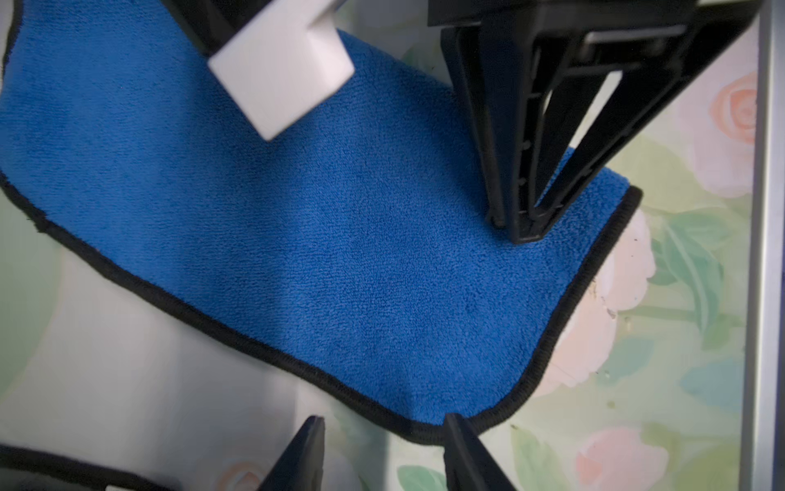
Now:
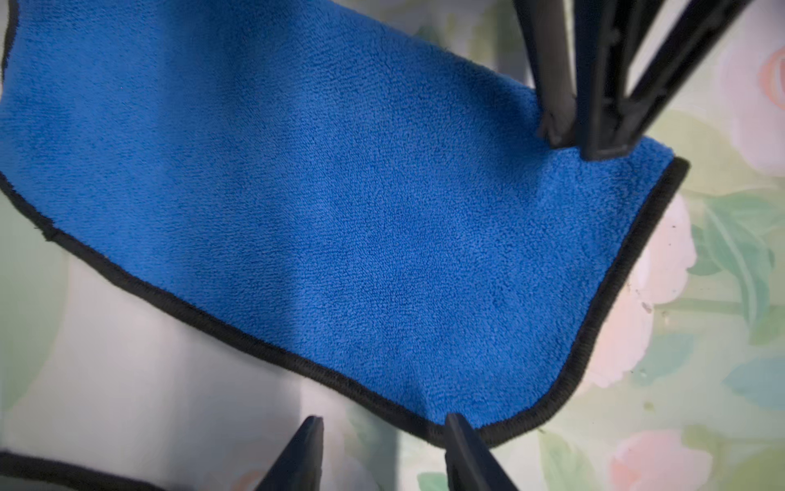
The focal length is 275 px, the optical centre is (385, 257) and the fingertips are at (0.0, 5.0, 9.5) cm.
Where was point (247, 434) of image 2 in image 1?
[233, 426]
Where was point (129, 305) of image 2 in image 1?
[120, 298]
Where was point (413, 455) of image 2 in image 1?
[393, 449]
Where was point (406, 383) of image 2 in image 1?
[381, 381]
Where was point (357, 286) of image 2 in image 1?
[339, 288]
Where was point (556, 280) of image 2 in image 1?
[523, 291]
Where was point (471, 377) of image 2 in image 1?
[442, 377]
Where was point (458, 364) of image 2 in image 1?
[431, 364]
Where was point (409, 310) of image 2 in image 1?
[388, 312]
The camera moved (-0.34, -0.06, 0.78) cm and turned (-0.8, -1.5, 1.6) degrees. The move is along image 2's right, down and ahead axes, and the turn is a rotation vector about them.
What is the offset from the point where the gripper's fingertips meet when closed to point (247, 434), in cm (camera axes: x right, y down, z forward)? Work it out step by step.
Same point in image 1: (233, 426)
Lens distortion: small, but non-square pixels can throw off triangulation
Depth ≈ 13.8 cm
Right of the camera ≈ -6.9 cm
Down from the camera ≈ 8.3 cm
From the fingertips = (right, down, depth) − fingertips = (-6.9, 8.3, 13.8) − (0.0, 5.0, 9.5) = (-6.9, 3.3, 4.3) cm
Between the fingers? no
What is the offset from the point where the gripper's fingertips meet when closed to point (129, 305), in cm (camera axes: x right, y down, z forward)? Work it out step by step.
Same point in image 1: (120, 298)
Lens distortion: small
With the camera's turn undone = (120, 298) rotated by (0.8, 1.5, -1.6) degrees = (135, 300)
Shift in x = 135 − 129 = 6 px, too small to triangulate
Depth ≈ 14.3 cm
Right of the camera ≈ -13.4 cm
Down from the camera ≈ 2.3 cm
From the fingertips = (right, down, depth) − fingertips = (-13.4, 2.3, 14.3) − (0.0, 5.0, 9.5) = (-13.4, -2.7, 4.8) cm
Between the fingers? no
